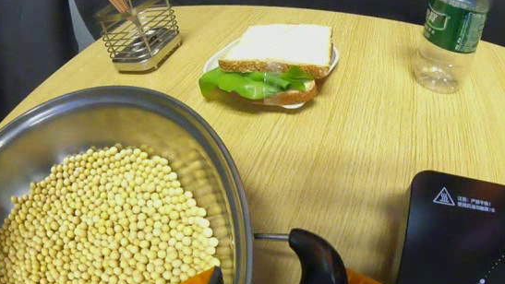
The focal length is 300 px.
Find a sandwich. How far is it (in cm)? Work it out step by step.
Position in the image: (275, 65)
Edge pixels: (218, 64), (331, 64)
Apparent size = 331 − 218 = 113 px
Real size ≈ 10.4 cm
Depth = focal length × real size / apparent size = 300 × 10.4 / 113 = 27.6 cm
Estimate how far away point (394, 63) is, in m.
0.326
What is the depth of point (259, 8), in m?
0.470
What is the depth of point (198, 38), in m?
0.402
